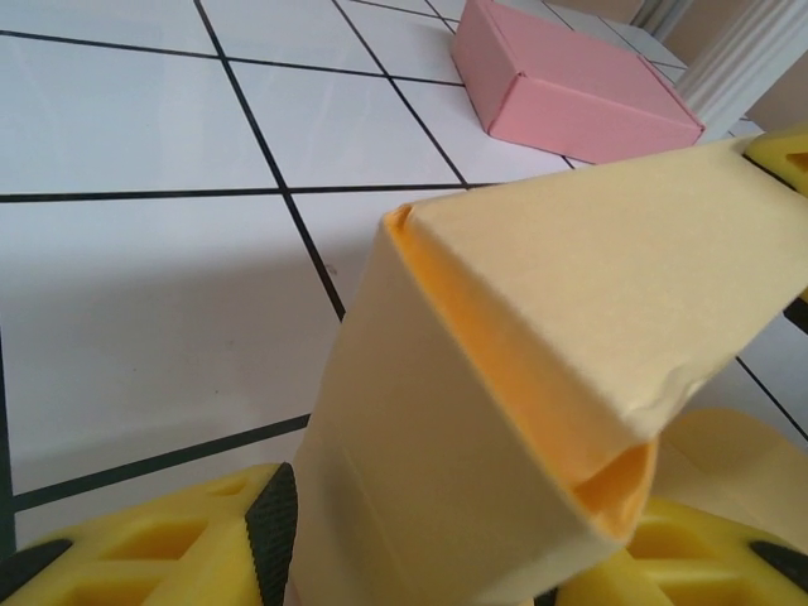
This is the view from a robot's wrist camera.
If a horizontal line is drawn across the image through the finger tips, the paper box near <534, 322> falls above it.
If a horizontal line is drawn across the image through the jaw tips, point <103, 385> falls above it.
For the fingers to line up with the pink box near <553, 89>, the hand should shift 0.09 m right.
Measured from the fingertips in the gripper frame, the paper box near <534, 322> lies 0.01 m right, 0.05 m up and 0.02 m back.
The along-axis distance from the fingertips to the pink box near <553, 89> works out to 0.25 m.
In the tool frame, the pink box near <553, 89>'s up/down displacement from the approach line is 0.06 m up.
